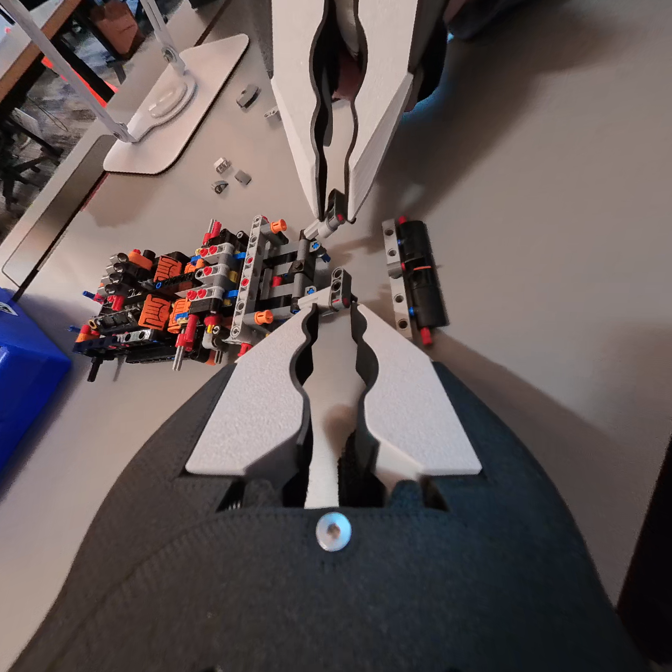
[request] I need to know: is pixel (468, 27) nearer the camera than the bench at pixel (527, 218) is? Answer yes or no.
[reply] no
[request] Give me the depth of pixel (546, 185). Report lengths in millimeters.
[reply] 161 millimeters.
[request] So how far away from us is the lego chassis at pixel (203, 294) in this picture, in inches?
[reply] 6.7 inches.
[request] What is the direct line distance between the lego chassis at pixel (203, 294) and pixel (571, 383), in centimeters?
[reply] Best guess: 19.7 centimeters.
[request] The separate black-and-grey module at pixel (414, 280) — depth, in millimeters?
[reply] It's about 164 millimeters away.
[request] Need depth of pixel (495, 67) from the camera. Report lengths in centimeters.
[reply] Estimated at 20.1 centimeters.
